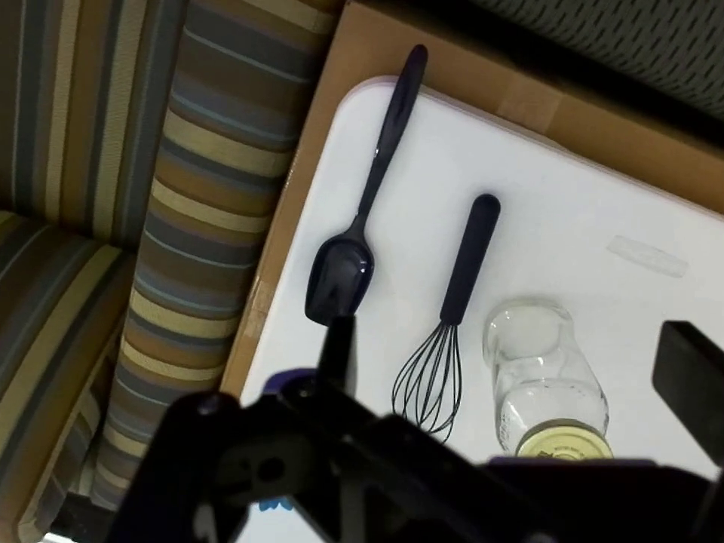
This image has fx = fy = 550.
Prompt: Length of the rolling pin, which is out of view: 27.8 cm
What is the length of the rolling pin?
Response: The rolling pin is 27.8 cm long.

Prompt: Looking at this photo, what's the depth of pixel 268,72 (centimeters)? Reply in plain English.
Response: Looking through the camera, pixel 268,72 is about 52.2 cm away.

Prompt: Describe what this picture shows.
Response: A dark spoon, a whisk and a clear glass jar with a yellow lid lie on a white surface beside striped upholstery, with dark gripper parts in the foreground.

Prompt: how far between pixel 308,59 and the bottle at pixel 547,377
(Unit: centimeters) Reply in plain English.
Response: distance from pixel 308,59 to the bottle at pixel 547,377 is roughly 35.6 cm

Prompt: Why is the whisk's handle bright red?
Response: It isn't red; it's dark.

Prompt: what's the real distance pixel 318,129 to pixel 268,72
(Unit: centimeters) Reply in plain English.
Response: In the real scene, pixel 318,129 and pixel 268,72 are separated by 7.3 cm, point to point.

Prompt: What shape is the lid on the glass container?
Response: The lid is round.

Prompt: What is the distance between the camera and the bottle at pixel 547,377 (centimeters)? Reply in plain English.
Response: The estimated depth of the bottle at pixel 547,377 from the camera is 43.7 cm.

